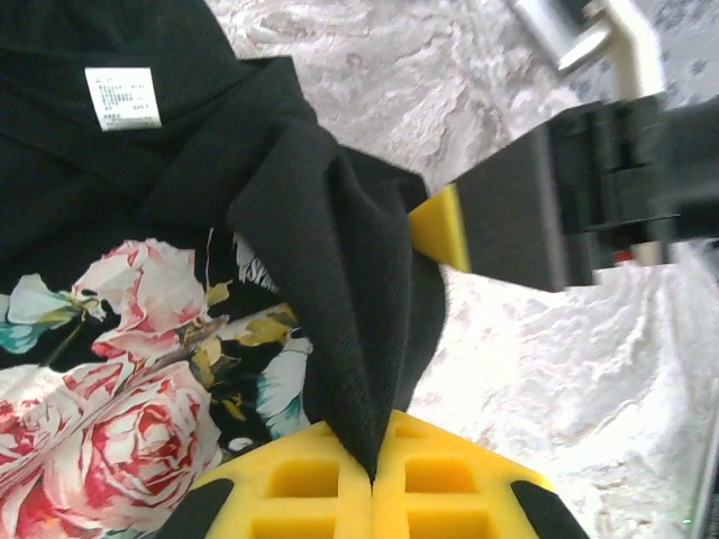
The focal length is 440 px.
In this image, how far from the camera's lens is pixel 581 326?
0.350 metres

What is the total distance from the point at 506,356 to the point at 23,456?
0.265 metres

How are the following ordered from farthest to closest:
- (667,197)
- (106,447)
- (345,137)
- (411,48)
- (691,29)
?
(691,29) → (411,48) → (345,137) → (106,447) → (667,197)

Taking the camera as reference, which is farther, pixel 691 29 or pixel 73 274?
pixel 691 29

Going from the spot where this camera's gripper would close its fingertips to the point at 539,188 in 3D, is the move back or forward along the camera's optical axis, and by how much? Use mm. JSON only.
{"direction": "forward", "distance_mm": 59}

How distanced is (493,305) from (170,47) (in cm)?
24.8

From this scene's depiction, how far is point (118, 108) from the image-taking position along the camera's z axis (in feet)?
0.650

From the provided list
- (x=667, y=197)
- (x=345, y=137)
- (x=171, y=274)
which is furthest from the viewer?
(x=345, y=137)

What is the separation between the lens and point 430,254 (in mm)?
186

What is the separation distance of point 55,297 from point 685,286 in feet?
1.746

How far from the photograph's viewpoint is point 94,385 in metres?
0.180

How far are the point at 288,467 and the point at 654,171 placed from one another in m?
0.151

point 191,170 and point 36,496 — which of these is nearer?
point 36,496

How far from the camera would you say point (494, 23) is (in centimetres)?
42.9

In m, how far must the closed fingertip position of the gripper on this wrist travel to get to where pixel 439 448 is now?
0.024

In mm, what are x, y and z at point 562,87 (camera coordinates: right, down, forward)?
(205, -190, 454)

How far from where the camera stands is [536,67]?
17.33 inches

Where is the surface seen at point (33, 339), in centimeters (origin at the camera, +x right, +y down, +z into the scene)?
(-13.3, 2.8, 17.4)

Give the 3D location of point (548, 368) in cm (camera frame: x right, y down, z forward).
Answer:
(13.3, 7.2, 31.8)

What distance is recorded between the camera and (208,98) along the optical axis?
212 millimetres

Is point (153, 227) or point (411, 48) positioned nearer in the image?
point (153, 227)

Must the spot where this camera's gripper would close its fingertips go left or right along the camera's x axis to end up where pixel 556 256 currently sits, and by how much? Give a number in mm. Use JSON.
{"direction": "right", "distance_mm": 67}

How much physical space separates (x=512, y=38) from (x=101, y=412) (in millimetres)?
464

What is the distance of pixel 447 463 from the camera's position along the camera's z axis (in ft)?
0.230

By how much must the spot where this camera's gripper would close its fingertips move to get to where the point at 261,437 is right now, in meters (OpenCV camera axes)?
(-0.045, 0.036, 0.093)

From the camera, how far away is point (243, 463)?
0.223 feet

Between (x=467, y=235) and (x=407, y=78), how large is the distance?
0.730 feet
